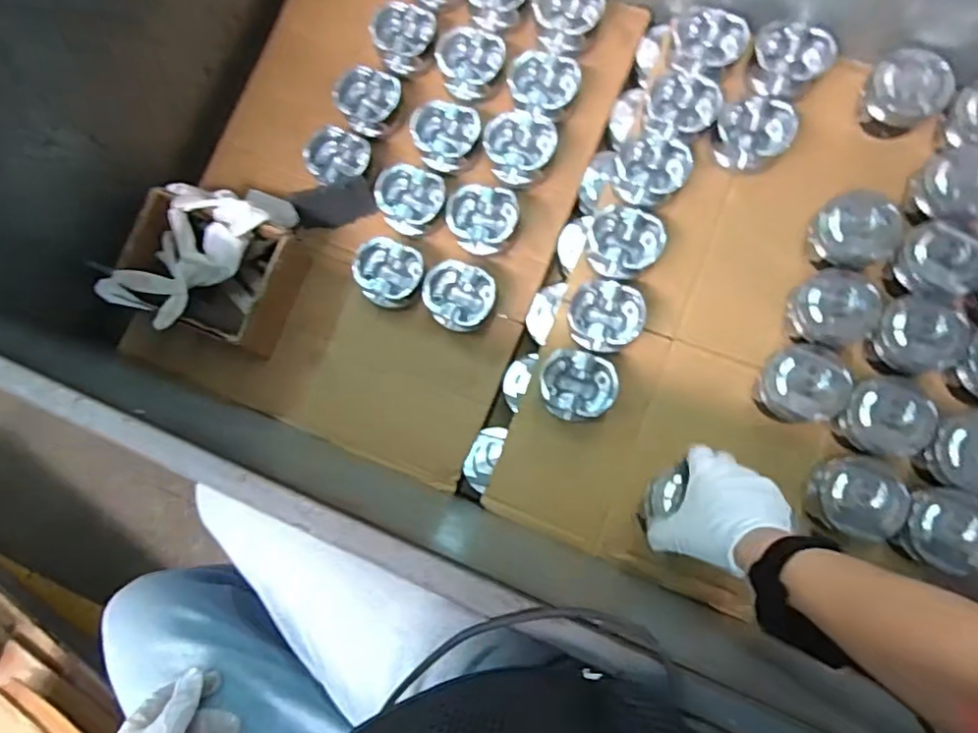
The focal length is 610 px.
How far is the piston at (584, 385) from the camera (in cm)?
71.8
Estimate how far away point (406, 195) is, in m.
0.772
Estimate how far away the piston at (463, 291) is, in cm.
75.8
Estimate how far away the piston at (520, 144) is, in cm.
76.8
